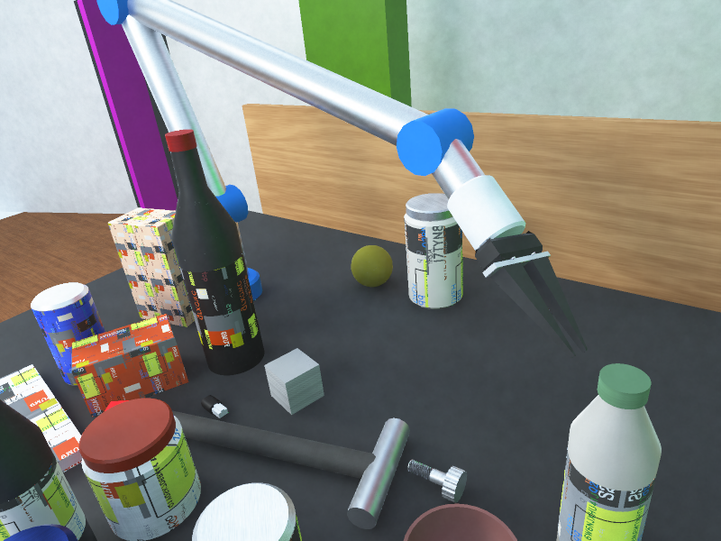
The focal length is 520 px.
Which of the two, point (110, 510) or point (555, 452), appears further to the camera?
point (555, 452)

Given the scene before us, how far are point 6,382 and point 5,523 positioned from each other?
355 mm

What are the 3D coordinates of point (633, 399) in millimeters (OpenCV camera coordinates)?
(170, 81, 324)

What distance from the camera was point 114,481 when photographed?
423mm

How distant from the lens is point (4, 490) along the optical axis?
1.205ft

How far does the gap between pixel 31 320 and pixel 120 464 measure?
551mm

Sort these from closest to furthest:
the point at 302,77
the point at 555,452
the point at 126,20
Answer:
the point at 555,452, the point at 302,77, the point at 126,20

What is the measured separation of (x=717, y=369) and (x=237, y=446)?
54.0cm

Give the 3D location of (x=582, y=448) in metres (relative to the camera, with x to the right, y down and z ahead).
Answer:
(0.150, 0.120, 0.351)

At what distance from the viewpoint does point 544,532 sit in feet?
1.423

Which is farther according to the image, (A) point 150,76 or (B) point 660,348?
(A) point 150,76

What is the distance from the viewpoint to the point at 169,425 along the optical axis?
0.450 metres

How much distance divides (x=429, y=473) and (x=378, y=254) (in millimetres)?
388

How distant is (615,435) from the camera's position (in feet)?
1.100

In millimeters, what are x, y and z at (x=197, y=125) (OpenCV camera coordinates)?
(-235, -209, 747)

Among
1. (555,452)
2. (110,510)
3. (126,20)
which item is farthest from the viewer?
(126,20)

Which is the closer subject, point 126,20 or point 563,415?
point 563,415

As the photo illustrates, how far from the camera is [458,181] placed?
0.517m

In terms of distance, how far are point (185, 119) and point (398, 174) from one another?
400mm

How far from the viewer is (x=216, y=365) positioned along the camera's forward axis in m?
0.661

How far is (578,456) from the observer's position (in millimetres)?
355

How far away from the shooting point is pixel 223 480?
1.690 feet

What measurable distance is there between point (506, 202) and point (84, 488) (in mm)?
508
